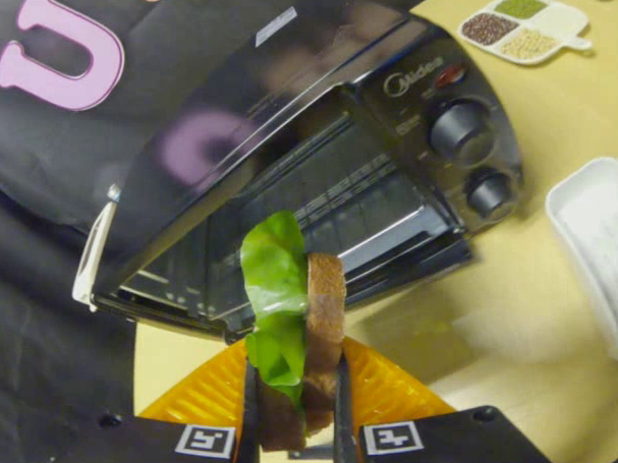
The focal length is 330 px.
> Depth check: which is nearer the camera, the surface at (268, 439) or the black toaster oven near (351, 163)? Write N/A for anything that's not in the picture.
It looks like the surface at (268, 439) is nearer.
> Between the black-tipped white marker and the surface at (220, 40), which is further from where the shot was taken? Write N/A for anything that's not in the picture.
N/A
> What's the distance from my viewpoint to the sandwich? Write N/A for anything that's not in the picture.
0.121 meters, roughly.
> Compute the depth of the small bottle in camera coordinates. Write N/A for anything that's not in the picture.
N/A
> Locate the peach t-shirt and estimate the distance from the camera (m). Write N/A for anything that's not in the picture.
N/A
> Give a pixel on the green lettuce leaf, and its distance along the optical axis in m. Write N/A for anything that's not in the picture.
(274, 275), 0.128 meters
